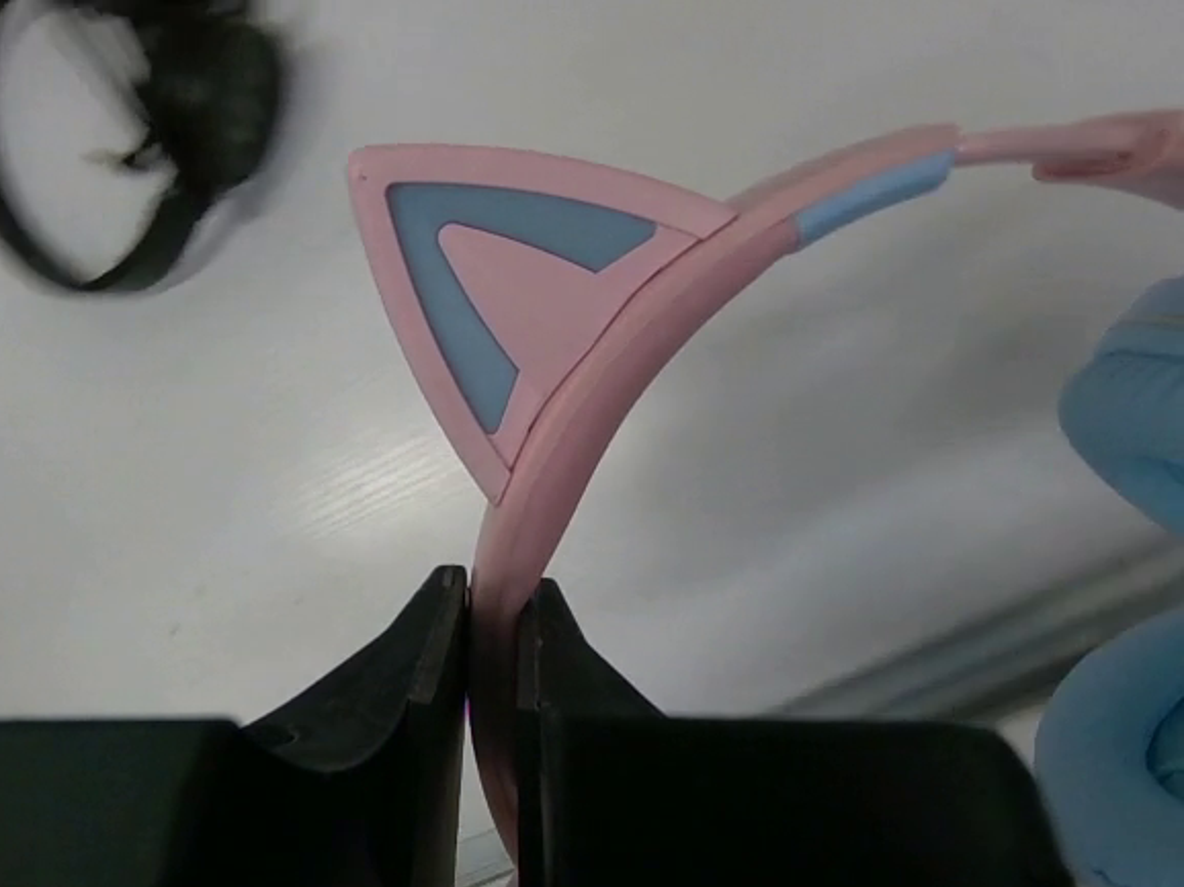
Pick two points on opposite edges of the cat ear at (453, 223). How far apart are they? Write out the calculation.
Actual span ≈ 4.3 cm
Edges: (365, 149), (595, 341)
Apparent span = √((595 − 365)² + (341 − 149)²) = 300 px
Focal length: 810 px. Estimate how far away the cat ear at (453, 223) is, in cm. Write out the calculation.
Distance = focal length × actual span / apparent span = 810 × 4.3 / 300 = 11.6 cm
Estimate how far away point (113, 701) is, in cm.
41.7
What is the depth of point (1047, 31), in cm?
31.1
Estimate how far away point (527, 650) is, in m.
0.106
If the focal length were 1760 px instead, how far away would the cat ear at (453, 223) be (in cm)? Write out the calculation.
Distance = focal length × actual span / apparent span = 1760 × 4.3 / 300 = 25.2 cm
